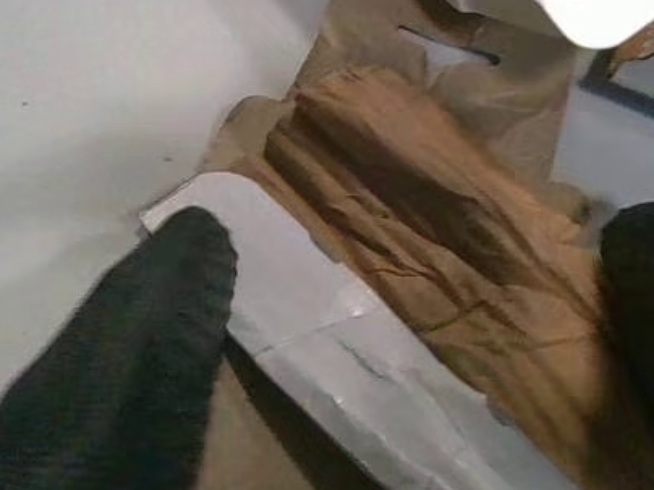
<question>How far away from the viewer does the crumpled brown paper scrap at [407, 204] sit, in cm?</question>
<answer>Roughly 10.4 cm from the viewpoint.</answer>
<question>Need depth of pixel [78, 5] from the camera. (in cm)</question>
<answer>It's 13.4 cm away.</answer>
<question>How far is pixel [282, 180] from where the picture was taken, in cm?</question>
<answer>Pixel [282, 180] sits about 11.3 cm away.</answer>
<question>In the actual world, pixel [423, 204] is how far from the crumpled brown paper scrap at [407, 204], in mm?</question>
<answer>Estimated: 3 mm.</answer>
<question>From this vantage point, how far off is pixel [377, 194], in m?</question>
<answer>That's 0.106 m.</answer>
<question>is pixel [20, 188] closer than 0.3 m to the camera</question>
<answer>yes</answer>
